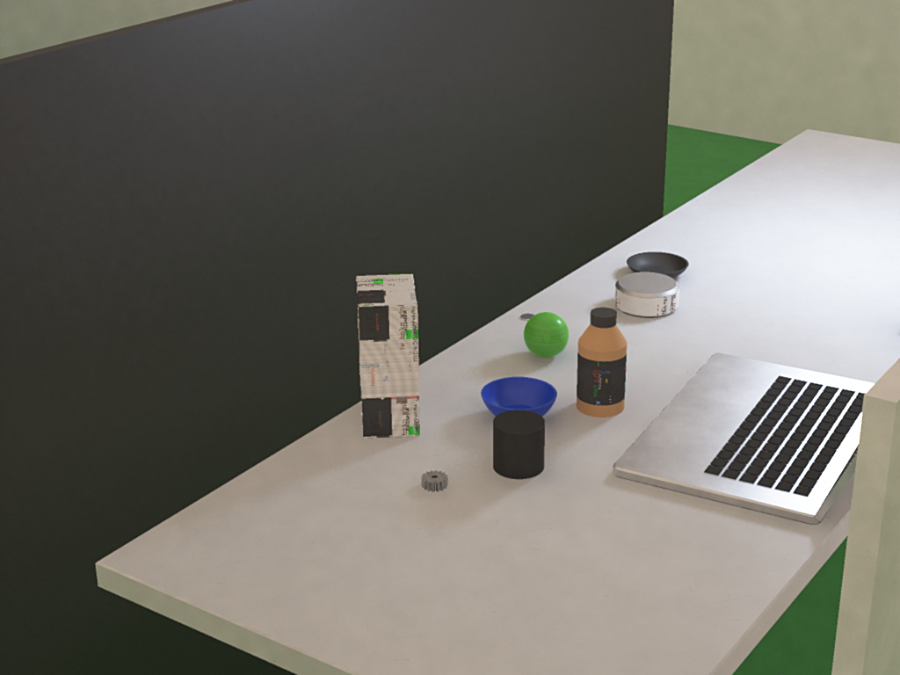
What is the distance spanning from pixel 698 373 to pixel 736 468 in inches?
9.16

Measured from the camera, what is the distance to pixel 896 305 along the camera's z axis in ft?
6.552

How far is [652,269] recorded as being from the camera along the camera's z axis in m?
2.115

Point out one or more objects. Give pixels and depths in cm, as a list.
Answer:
- box [388, 356]: 162.3 cm
- cylinder [518, 444]: 155.8 cm

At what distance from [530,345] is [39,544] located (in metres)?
0.637

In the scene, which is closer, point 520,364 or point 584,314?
point 520,364

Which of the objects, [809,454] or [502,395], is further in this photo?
[502,395]

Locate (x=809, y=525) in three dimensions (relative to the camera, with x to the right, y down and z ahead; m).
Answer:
(0.359, 0.187, 1.486)

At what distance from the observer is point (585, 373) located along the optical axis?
169.1cm

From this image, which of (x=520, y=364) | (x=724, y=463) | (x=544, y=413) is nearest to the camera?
(x=724, y=463)

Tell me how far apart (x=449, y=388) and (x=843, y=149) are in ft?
3.886

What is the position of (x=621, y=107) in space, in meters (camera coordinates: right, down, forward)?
(0.319, -0.427, 2.766)

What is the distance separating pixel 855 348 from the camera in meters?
1.871

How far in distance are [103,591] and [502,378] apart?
0.592 m

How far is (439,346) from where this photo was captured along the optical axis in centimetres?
242.5

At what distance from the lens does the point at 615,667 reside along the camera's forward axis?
4.187ft

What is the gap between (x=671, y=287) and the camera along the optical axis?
1.969 metres

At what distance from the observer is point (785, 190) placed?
244.4 centimetres
